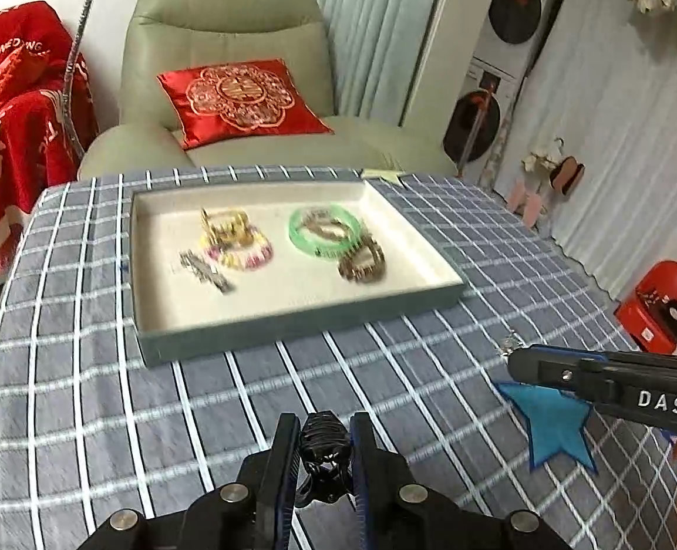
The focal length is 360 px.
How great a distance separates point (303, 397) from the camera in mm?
233

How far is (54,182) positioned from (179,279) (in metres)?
0.66

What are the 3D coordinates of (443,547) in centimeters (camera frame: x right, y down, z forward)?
(2.2, 5.2, 5.4)

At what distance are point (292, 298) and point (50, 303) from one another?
0.21 metres

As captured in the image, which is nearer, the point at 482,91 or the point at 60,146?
the point at 60,146

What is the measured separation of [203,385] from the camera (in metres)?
0.22

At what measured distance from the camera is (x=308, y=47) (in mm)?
1191

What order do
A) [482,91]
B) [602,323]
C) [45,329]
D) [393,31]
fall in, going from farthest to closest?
[482,91] → [393,31] → [602,323] → [45,329]

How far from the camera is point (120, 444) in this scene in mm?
172

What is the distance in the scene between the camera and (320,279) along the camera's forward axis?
0.33 meters

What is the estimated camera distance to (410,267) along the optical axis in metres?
0.39

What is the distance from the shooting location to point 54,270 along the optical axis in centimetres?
26.2

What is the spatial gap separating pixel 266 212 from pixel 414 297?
0.20 metres

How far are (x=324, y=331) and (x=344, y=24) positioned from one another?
1447mm

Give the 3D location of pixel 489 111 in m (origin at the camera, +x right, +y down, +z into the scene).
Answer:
(0.863, -0.975, 1.822)

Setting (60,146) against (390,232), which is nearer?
(390,232)

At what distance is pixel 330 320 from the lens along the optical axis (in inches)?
10.74

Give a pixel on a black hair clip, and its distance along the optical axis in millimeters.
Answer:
(322, 452), 103 millimeters
